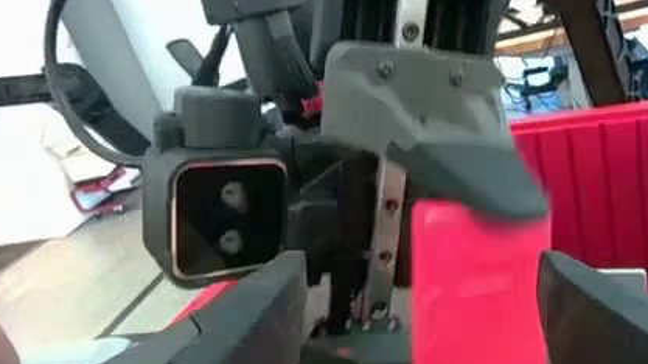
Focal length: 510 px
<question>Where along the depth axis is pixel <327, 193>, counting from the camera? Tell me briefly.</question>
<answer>Looks like 200 mm.</answer>
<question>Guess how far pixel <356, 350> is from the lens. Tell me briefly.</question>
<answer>About 176 mm.</answer>
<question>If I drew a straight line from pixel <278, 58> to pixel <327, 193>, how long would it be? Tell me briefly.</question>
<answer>It's about 80 mm.</answer>
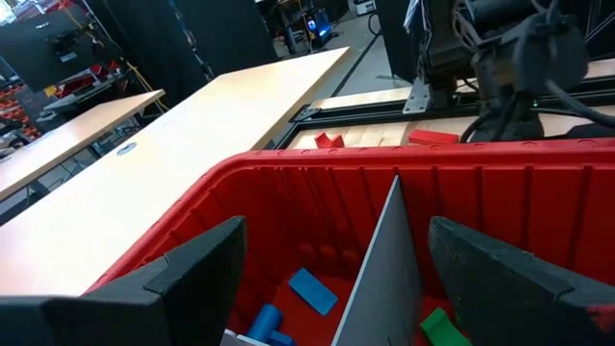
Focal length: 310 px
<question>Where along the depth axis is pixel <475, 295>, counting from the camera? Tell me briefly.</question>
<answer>Looks like 82 mm.</answer>
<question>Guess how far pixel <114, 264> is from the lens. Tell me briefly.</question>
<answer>About 282 mm.</answer>
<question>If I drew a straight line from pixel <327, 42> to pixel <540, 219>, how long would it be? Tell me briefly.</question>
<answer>It's about 4941 mm.</answer>
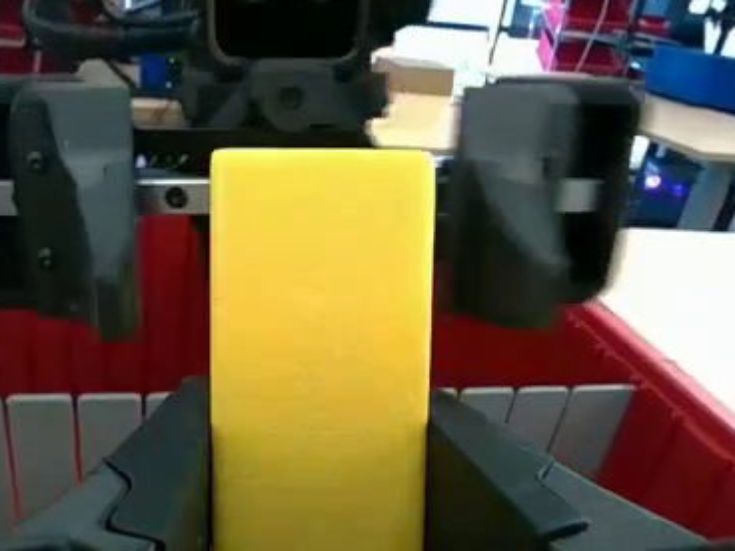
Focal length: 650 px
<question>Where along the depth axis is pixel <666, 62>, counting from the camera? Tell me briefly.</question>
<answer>Looks like 2933 mm.</answer>
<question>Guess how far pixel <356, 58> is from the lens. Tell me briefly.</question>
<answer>About 207 mm.</answer>
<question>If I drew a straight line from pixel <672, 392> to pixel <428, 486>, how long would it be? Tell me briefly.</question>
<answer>It's about 306 mm.</answer>
